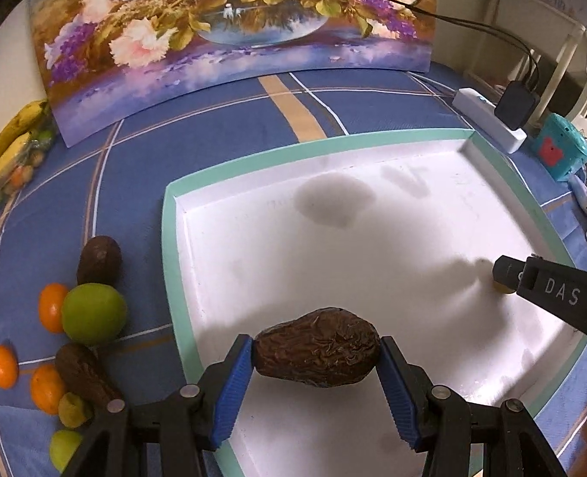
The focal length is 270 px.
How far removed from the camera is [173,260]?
0.453ft

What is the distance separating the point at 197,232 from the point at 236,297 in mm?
55

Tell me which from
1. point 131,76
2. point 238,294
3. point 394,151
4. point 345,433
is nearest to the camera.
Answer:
point 345,433

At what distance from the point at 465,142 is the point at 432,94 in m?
0.15

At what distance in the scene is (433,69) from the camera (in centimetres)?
38.6

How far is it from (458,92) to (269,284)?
36.6cm

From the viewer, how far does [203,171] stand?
164mm

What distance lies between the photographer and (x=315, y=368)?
0.10 m

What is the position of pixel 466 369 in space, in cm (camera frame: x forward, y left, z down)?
(12.2, -10.6, 7.7)

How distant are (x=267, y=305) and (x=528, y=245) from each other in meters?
0.23

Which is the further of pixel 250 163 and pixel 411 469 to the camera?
pixel 250 163

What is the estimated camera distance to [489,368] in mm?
120

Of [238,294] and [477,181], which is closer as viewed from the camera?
[238,294]

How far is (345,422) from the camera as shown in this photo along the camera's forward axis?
0.11 meters

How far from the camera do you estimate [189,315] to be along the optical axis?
0.420 ft

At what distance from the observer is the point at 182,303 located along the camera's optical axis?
12.8cm

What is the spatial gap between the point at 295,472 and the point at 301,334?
0.266 feet

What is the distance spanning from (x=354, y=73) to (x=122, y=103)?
1.045ft

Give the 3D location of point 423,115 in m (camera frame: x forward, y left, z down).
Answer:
(0.266, -0.150, -0.152)

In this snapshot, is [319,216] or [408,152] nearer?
[319,216]

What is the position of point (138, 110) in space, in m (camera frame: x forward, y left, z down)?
(0.278, 0.206, -0.175)

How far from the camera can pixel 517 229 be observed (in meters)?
0.18

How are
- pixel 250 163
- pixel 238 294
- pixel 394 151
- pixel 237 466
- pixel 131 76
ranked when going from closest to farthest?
pixel 237 466 < pixel 238 294 < pixel 250 163 < pixel 394 151 < pixel 131 76
